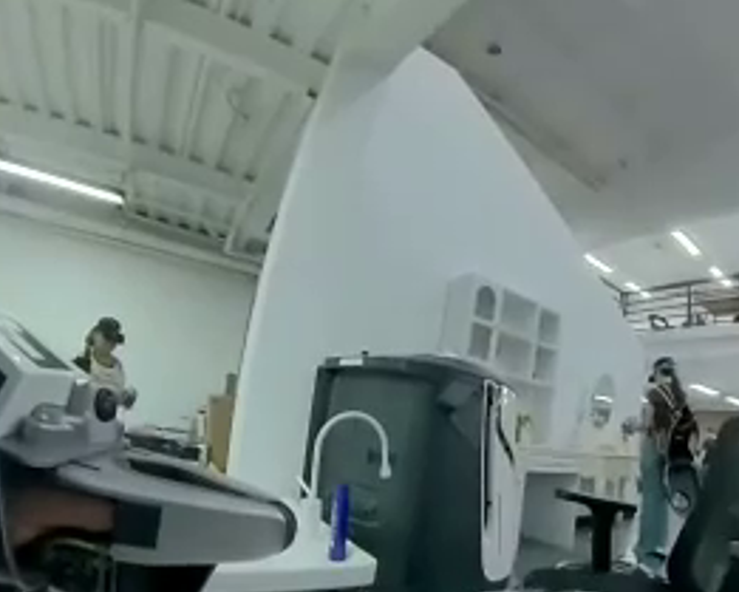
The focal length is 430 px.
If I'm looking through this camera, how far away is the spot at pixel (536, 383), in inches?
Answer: Roughly 122.2 in from the viewpoint.
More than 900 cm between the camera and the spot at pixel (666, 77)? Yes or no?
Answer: no
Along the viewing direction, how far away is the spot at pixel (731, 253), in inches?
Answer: 229.9 in.
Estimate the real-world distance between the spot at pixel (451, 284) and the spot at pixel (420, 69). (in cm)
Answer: Looks like 173.0 cm.
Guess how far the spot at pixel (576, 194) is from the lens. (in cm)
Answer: I'd estimate 703.5 cm.
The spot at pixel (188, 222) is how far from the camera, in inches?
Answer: 198.4 in.
